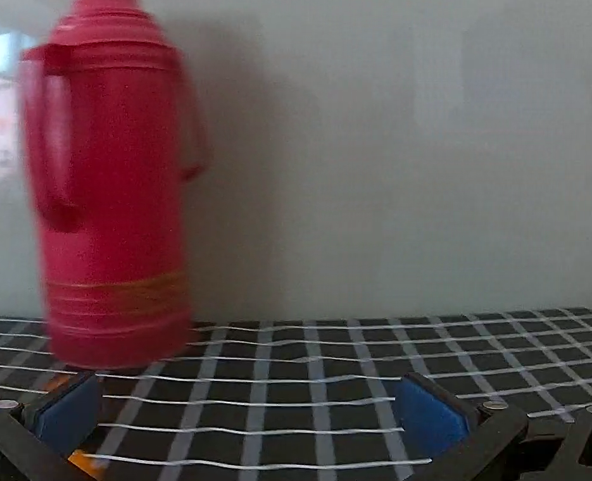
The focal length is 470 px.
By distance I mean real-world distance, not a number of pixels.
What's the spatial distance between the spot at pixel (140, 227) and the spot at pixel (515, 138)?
Approximately 432 millimetres

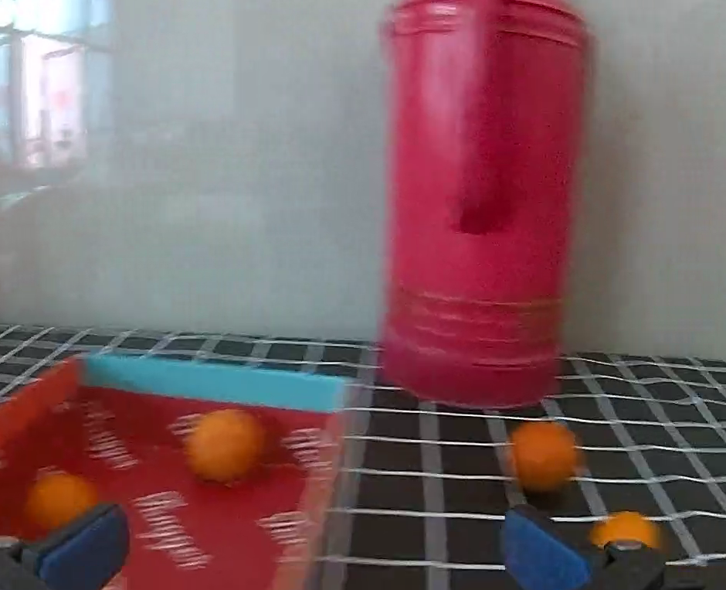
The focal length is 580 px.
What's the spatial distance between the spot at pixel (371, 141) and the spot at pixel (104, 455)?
Approximately 349 millimetres

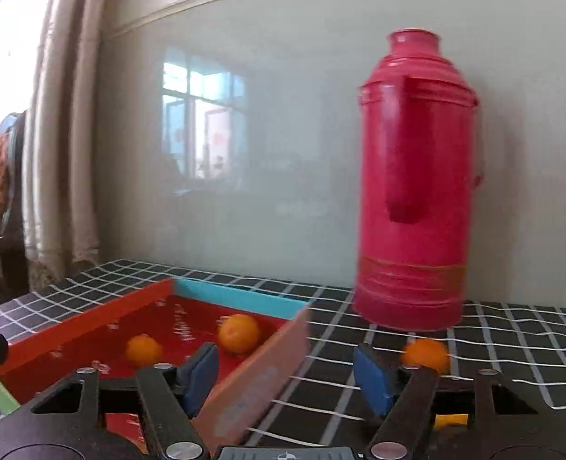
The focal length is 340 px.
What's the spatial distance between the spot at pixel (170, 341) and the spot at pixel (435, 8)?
Approximately 606 millimetres

